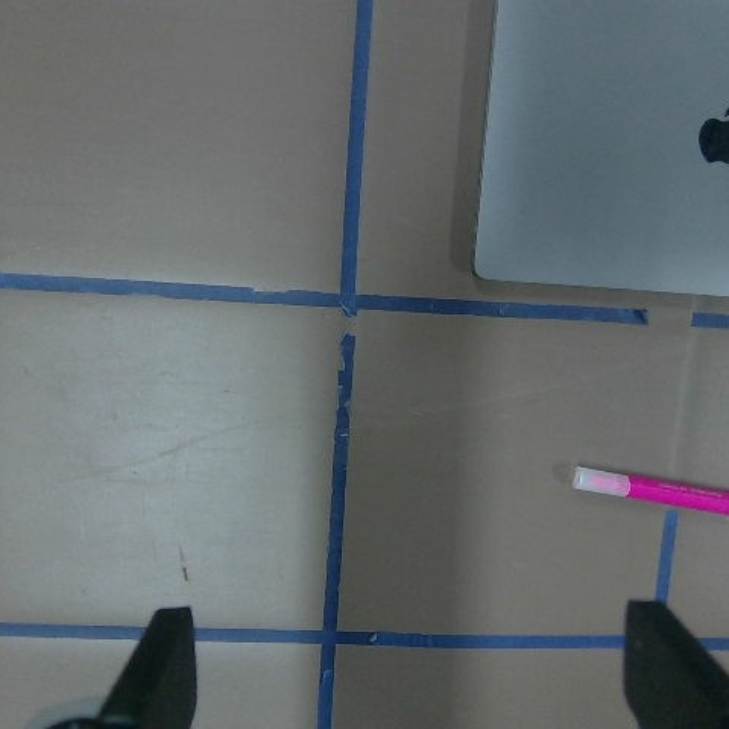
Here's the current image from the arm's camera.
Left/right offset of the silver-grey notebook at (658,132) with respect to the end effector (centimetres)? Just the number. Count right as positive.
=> +18.7
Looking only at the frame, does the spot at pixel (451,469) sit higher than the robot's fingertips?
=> yes
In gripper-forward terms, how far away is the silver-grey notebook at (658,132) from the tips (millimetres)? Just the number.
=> 314
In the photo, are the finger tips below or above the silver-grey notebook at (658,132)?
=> below
